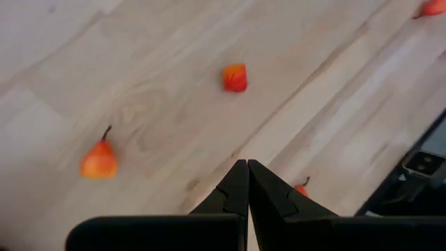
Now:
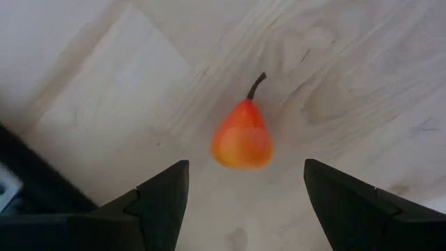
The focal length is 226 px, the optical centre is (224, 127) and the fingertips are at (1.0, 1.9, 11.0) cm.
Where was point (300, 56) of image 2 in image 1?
[132, 116]
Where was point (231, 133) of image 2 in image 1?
[91, 159]
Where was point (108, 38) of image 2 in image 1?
out of view
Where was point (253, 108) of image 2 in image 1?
[105, 144]
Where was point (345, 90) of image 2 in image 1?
[158, 133]
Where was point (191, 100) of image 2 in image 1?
[65, 142]
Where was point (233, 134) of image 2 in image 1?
[91, 159]
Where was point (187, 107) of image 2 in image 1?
[61, 147]
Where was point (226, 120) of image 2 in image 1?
[89, 152]
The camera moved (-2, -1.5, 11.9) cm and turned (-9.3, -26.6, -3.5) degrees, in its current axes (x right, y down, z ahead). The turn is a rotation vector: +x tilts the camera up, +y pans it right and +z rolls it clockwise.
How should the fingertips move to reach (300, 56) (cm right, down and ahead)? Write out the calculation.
Match in image 1: (132, 116)
Lens distortion: small
Without the rotation = (132, 116) rotated by (9.3, 26.6, 3.5) degrees = (243, 78)
Shift in x = 243 - 300 = -57 px
Pixels from centre = 243 - 224 = 19 px
Depth = (focal length × move right - pixels from centre × move ahead) / shift = (226 × (-2) - 19 × 11.9) / (-57) = (-452 - 226.1) / (-57) = -678.1 / (-57) = 11.9 cm
Right of the camera = (x - centre x) × depth / focal length = (300 - 224) × 11.9 / 226 = 4.0 cm
Down from the camera = (y - centre y) × depth / focal length = (56 - 127) × 11.9 / 226 = -3.7 cm
Offset = (right, down, depth) - fingertips = (4.0, -3.7, 11.9) - (1.0, 1.9, 11.0) = (3.0, -5.6, 0.9) cm
Between the fingers? no
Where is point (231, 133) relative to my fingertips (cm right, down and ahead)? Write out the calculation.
Match in image 1: (91, 159)
Lens distortion: small, but the shift is too small to rely on once the turn is undone
Depth by eye ≈ 10.9 cm
Right of the camera = (x - centre x) × depth / focal length = (231 - 224) × 10.9 / 226 = 0.3 cm
Down from the camera = (y - centre y) × depth / focal length = (133 - 127) × 10.9 / 226 = 0.3 cm
Offset = (right, down, depth) - fingertips = (0.3, 0.3, 10.9) - (1.0, 1.9, 11.0) = (-0.7, -1.6, -0.1) cm
Between the fingers? maybe
